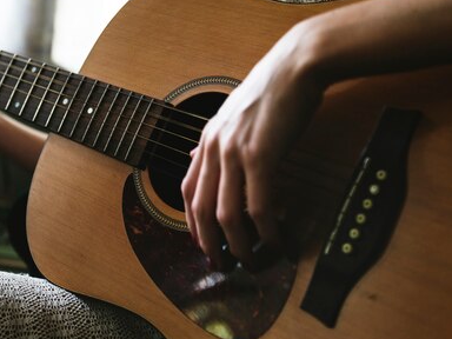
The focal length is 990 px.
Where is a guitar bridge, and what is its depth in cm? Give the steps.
Pixel: (364, 215)
Edges: (319, 319), (409, 112)
Span in the image = sqrt((409 - 319)^2 + (319 - 112)^2) = 226 px
Real span: about 16.8 cm
Depth = focal length * real span / span in the image = 990 * 16.8 / 226 = 73.6 cm
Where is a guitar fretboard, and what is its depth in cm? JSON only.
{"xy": [19, 86], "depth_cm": 95.3}
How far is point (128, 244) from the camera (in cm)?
84.6
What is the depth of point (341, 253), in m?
0.735
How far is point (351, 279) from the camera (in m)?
0.730
